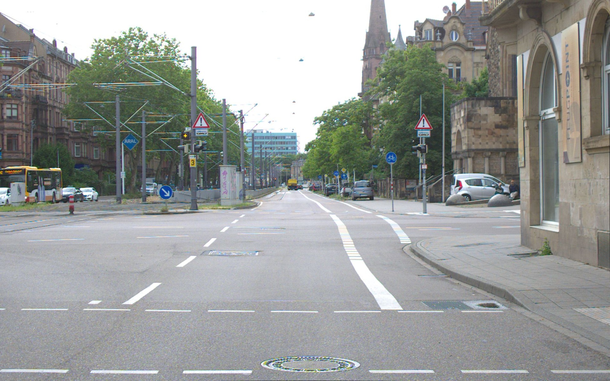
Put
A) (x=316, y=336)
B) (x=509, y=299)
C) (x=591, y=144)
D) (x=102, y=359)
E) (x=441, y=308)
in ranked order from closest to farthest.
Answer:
(x=102, y=359)
(x=316, y=336)
(x=441, y=308)
(x=509, y=299)
(x=591, y=144)

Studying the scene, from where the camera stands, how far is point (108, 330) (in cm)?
1058

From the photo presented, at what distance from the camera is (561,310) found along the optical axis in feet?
40.7

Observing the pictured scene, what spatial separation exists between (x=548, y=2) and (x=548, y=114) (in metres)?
2.37

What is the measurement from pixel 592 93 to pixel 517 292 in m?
4.74

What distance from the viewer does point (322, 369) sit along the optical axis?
8.47 metres

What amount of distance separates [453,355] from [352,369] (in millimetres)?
1160

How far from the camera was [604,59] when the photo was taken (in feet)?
54.6

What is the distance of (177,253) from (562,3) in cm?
912

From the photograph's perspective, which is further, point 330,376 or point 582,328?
point 582,328

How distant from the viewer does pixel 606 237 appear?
16429 millimetres

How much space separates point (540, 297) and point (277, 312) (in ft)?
10.9

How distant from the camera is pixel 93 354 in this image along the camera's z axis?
9.12 meters

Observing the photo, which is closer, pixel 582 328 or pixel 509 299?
pixel 582 328

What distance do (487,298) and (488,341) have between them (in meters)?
3.93

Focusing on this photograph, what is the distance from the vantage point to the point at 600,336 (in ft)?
34.1

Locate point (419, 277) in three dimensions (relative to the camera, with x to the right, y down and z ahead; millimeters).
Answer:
(1916, 1478, 17890)

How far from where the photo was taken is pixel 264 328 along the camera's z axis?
35.6ft

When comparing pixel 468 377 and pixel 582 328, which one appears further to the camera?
pixel 582 328

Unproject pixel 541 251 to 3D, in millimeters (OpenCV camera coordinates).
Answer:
(4516, 1220, 20624)

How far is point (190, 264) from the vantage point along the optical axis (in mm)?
19445

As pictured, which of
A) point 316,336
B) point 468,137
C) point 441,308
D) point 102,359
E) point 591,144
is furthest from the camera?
point 468,137

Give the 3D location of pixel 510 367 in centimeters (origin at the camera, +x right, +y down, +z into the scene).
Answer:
(163, 142, 858)
